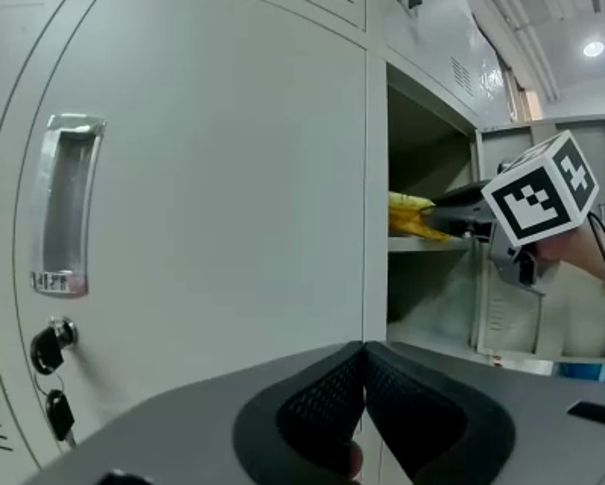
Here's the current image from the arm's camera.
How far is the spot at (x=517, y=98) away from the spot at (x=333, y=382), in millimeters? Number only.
4874
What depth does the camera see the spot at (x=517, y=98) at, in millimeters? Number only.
2355
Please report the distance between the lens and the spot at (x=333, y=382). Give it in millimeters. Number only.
82
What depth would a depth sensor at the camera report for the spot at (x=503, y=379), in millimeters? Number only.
53
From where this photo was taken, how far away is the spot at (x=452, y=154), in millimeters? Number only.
401
